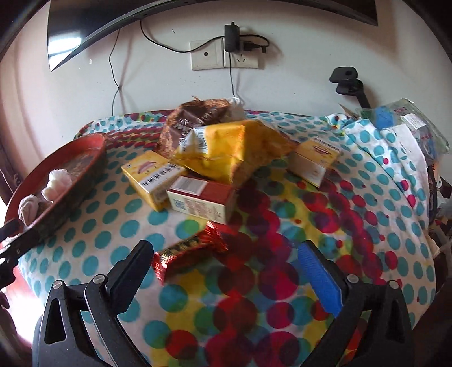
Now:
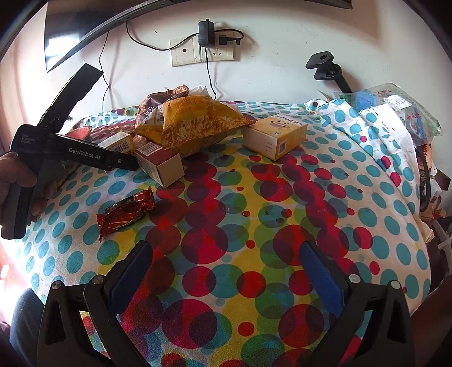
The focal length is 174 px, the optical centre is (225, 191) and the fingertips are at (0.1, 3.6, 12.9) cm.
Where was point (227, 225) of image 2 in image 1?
[295, 261]
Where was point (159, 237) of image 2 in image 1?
[233, 278]
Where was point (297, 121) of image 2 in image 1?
[334, 145]
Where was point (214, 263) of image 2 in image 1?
[291, 297]
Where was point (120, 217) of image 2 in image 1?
[184, 260]
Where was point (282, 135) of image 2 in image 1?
[328, 164]
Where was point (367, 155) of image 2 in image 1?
[389, 178]
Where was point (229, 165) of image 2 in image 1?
[280, 194]
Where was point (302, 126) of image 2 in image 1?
[340, 152]
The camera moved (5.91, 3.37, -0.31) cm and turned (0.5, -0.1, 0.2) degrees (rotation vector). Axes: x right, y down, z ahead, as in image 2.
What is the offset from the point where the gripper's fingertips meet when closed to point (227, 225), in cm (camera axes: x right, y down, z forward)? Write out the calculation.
In image 1: (295, 261)
Lens distortion: too large to triangulate
Estimated depth ≈ 13.5 cm
Right of the camera = (x − centre x) × depth ÷ focal length = (227 − 225) × 13.5 ÷ 174 = 0.2 cm
Down from the camera = (y − centre y) × depth ÷ focal length = (225 − 191) × 13.5 ÷ 174 = 2.6 cm
From the fingertips = (right, down, depth) − fingertips = (0.2, 2.6, 13.5) − (0.1, 3.6, 12.9) = (0.1, -1.0, 0.6) cm
Would closing now pinch that exact spot? maybe
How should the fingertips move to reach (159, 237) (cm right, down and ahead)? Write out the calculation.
In image 1: (233, 278)
Lens distortion: small
With the camera's turn undone = (233, 278) rotated by (-0.5, 0.1, -0.2) degrees = (234, 280)
Disparity in x = 234 − 159 = 75 px
Pixels from centre = 234 − 225 = 9 px
Depth = (focal length × move right − pixels from centre × move ahead) ÷ disparity = (174 × 5.91 − 9 × (-0.31)) ÷ 75 = (1028.34 − (-2.79)) ÷ 75 = 1031.13 ÷ 75 = 13.7 cm
Right of the camera ≈ -5.6 cm
Down from the camera ≈ 3.9 cm
From the fingertips = (right, down, depth) − fingertips = (-5.6, 3.9, 13.7) − (0.1, 3.6, 12.9) = (-5.7, 0.3, 0.8) cm
Would closing now pinch that exact spot? no
